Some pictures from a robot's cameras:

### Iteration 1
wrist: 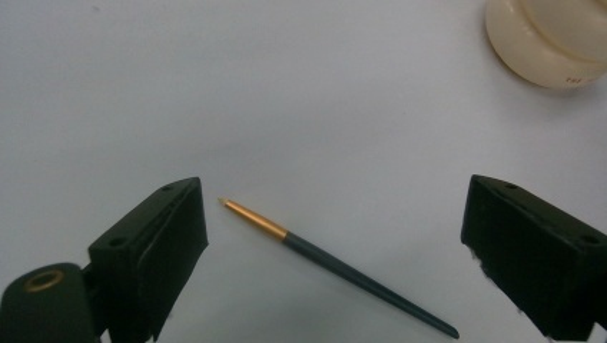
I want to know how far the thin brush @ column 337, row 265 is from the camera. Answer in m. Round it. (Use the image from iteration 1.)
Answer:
about 0.17 m

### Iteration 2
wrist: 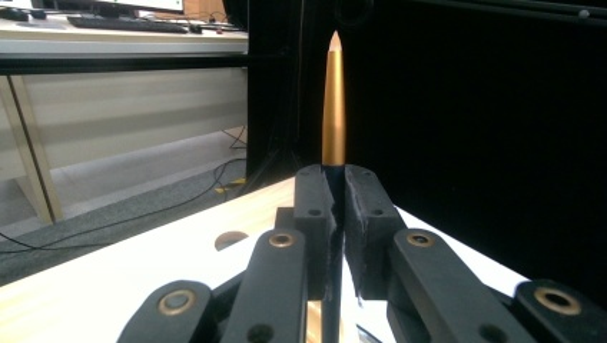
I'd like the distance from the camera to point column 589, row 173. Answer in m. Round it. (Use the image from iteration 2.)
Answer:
about 0.81 m
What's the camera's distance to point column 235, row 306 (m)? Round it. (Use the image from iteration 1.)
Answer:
about 0.16 m
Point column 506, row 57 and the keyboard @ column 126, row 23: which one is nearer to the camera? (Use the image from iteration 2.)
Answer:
point column 506, row 57
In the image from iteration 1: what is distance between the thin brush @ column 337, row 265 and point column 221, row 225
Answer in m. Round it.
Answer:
about 0.07 m
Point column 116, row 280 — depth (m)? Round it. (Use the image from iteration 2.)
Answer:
about 0.34 m
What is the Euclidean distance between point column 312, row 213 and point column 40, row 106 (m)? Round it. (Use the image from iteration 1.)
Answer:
about 0.16 m
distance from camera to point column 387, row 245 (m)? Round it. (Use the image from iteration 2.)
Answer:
about 0.08 m
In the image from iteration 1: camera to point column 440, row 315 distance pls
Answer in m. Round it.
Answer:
about 0.17 m
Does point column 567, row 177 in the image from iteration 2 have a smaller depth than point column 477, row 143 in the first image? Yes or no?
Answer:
no
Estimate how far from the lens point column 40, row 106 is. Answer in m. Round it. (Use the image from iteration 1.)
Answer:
about 0.17 m
